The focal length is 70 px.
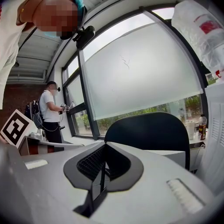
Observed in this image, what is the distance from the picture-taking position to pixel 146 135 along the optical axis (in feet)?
0.939

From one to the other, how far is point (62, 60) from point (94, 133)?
2.129 metres

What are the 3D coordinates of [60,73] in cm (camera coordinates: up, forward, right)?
(116.2, 148.8, -155.5)

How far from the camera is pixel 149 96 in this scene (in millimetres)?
739

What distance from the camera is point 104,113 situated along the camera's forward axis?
108.6 centimetres

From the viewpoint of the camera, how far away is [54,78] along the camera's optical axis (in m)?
1.339

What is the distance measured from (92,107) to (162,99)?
1062 millimetres

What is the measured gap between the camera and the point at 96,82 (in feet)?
3.504

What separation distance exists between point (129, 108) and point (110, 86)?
438 mm

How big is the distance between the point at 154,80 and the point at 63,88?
2.121 meters

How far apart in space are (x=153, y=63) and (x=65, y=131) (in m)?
2.198

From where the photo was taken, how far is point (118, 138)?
1.178ft

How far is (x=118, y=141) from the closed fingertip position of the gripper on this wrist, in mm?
278

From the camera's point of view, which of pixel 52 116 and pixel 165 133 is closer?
pixel 165 133

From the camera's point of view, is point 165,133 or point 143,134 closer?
point 165,133

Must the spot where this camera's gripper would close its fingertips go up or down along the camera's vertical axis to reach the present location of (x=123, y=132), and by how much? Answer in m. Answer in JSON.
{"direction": "down", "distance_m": 0.061}

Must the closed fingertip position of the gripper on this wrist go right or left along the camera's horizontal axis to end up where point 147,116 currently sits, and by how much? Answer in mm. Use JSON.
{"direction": "right", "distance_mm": 190}

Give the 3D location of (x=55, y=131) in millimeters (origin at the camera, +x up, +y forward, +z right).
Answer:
(-325, 826, -886)

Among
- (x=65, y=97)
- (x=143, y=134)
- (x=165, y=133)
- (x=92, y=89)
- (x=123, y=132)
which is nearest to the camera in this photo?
(x=165, y=133)

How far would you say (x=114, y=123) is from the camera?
0.399 metres

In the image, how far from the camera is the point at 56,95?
4.496 ft

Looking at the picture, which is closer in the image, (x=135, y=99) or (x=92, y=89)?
(x=135, y=99)

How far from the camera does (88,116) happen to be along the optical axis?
112.9 cm

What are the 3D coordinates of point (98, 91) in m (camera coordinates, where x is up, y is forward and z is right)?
(0.353, 1.074, -0.232)

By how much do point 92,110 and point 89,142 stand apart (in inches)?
22.75

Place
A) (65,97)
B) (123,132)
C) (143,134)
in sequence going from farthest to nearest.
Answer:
(65,97), (123,132), (143,134)

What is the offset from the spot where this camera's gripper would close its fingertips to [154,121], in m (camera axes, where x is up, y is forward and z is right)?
(0.006, 0.174, 0.213)
